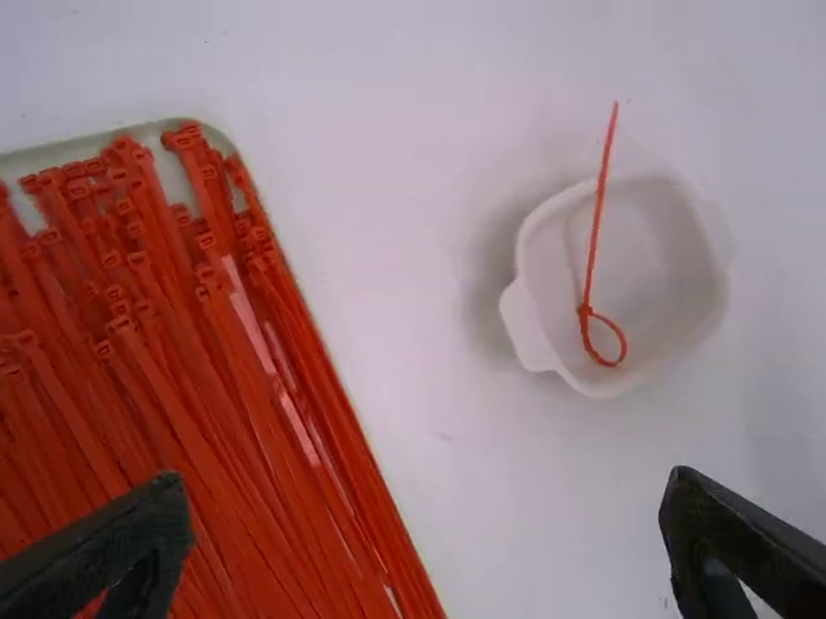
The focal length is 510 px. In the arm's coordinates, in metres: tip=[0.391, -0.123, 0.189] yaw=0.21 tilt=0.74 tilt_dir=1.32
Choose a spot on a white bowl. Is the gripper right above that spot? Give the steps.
White bowl: at (542, 246)
Spot straight below the gripper: (289, 441)
Gap right in the image ≈ 0.182 m
Gap up in the image ≈ 0.138 m
Image right, in the arm's axes = (cos(yaw), sin(yaw)) = (cos(0.21), sin(0.21)) = (0.978, 0.208)
Image up, in the arm's axes = (-sin(yaw), cos(yaw)) = (-0.208, 0.978)
Move = gap right * image right + gap up * image up = 0.182 * (0.978, 0.208) + 0.138 * (-0.208, 0.978) = (0.149, 0.173) m
Goal = tip + move = (0.391, -0.123) + (0.149, 0.173) = (0.540, 0.050) m
Length of the move = sqrt(0.149^2 + 0.173^2) = 0.228 m
Lined up (within 0.02 m)? 0.228 >= 0.02, so no
